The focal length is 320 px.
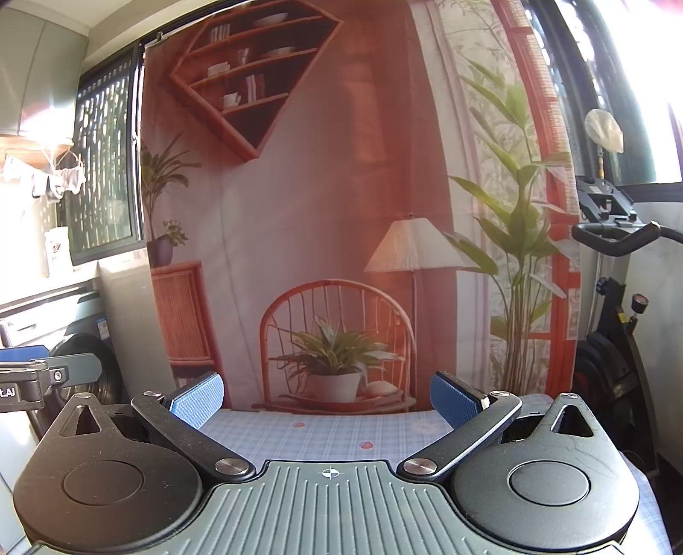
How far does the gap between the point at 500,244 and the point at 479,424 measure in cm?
76.7

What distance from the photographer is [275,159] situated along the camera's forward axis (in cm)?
74.9

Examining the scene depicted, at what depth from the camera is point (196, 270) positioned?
840 mm

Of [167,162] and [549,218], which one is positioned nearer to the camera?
[549,218]

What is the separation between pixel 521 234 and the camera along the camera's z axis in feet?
2.275

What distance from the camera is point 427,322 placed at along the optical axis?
784 millimetres

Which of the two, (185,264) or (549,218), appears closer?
(549,218)

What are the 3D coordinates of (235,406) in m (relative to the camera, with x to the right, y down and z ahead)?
(-0.283, 0.334, 0.915)

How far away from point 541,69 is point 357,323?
0.921 meters

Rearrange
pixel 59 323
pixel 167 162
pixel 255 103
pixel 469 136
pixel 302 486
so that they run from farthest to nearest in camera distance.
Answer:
pixel 59 323 > pixel 167 162 > pixel 255 103 > pixel 469 136 > pixel 302 486

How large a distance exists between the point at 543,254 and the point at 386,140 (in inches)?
19.72

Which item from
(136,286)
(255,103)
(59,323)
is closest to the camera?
(255,103)

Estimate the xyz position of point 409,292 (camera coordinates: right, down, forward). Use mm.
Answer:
(203, -12, 772)

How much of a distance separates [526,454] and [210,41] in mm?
1117

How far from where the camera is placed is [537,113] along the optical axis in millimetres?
609

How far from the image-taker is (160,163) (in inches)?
31.43

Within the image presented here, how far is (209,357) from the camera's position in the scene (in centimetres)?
89.5

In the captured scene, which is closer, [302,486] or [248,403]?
[302,486]

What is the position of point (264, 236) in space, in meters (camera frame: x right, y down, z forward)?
(-0.160, -0.157, 0.796)

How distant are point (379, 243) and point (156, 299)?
0.677m

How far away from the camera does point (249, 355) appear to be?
876 mm

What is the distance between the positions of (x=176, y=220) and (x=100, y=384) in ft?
3.450

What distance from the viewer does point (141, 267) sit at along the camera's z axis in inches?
51.49
